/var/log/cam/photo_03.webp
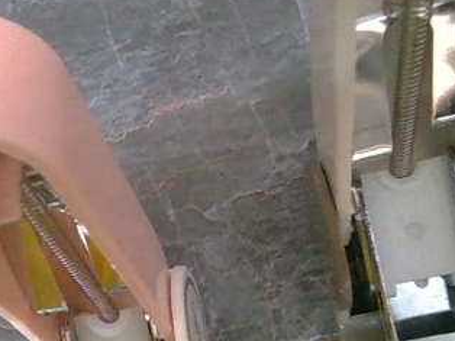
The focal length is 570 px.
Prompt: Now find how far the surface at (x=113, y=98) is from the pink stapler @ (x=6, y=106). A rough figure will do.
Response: 3 inches

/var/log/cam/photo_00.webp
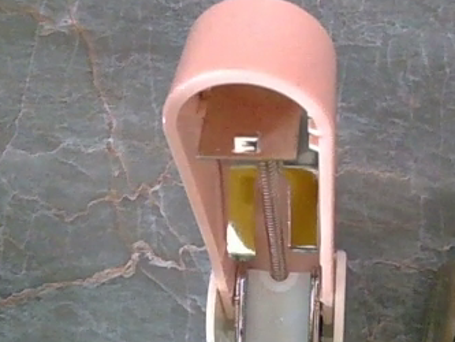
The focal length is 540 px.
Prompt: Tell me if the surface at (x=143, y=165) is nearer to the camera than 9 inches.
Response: Yes

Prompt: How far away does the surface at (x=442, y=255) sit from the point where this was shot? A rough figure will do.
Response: 5 inches

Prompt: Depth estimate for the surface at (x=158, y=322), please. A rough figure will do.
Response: 5 inches

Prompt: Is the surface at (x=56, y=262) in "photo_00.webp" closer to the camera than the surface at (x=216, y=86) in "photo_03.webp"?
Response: No

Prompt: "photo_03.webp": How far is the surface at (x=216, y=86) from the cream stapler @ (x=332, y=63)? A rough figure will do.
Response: 2 inches

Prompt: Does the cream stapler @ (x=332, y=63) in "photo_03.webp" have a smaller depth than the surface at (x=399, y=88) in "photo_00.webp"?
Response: Yes

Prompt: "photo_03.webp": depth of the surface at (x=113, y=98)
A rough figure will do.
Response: 5 inches

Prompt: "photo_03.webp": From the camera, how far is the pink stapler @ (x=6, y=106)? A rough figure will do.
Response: 2 inches

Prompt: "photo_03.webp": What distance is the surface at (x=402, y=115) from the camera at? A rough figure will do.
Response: 3 inches

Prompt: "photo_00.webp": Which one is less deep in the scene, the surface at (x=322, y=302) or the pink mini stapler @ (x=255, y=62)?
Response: The pink mini stapler @ (x=255, y=62)

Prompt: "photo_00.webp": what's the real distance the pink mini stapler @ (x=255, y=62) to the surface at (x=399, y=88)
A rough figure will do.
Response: 3 inches

